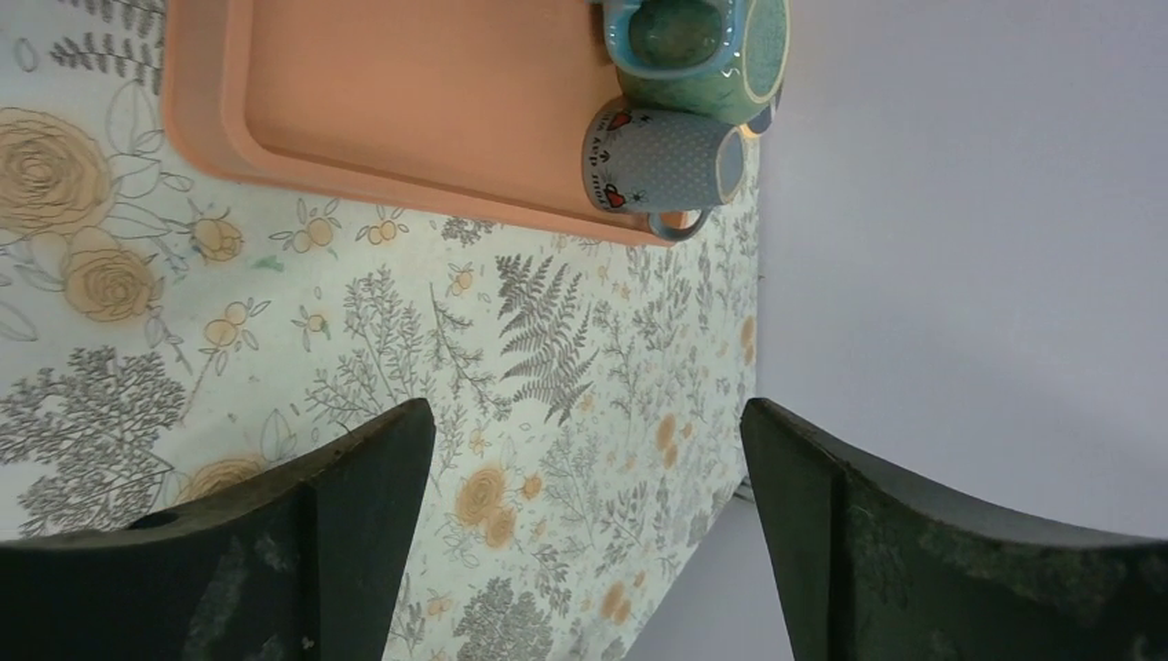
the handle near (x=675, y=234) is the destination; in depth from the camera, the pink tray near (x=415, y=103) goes farther
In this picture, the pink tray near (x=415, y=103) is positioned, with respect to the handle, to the left.
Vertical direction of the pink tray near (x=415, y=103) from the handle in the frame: up
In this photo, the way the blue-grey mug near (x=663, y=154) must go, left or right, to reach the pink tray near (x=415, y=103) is left.
